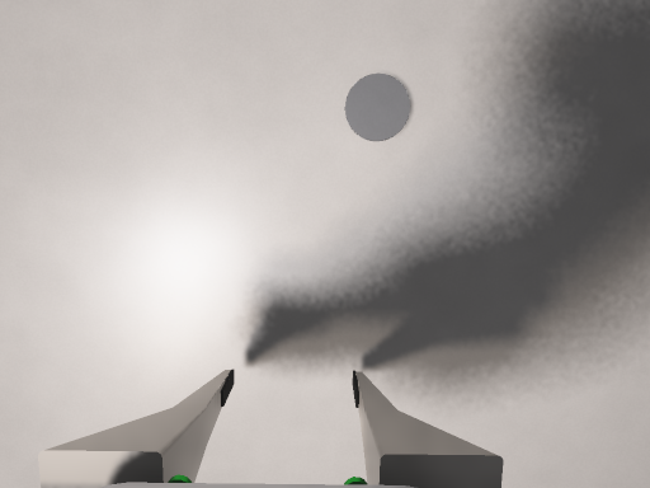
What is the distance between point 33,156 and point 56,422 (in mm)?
105

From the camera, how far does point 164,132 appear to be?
138 mm

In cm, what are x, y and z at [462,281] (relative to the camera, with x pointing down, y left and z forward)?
(1.4, -5.0, 14.1)

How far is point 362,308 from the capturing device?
0.145m

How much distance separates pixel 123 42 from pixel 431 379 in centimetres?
16.3

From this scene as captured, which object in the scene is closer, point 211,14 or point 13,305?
point 211,14

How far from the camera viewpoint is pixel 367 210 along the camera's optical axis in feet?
0.456

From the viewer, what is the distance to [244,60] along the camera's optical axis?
0.133 meters

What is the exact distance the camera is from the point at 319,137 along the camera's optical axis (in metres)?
0.136

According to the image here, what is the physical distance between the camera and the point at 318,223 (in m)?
0.141

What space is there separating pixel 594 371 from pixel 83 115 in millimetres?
207

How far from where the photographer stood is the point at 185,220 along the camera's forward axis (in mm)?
143

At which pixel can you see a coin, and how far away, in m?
(377, 107), 0.131 m

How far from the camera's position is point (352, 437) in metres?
0.153

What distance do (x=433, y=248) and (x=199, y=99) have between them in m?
0.097

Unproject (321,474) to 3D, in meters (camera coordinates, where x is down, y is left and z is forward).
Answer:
(0.092, 0.001, 0.156)
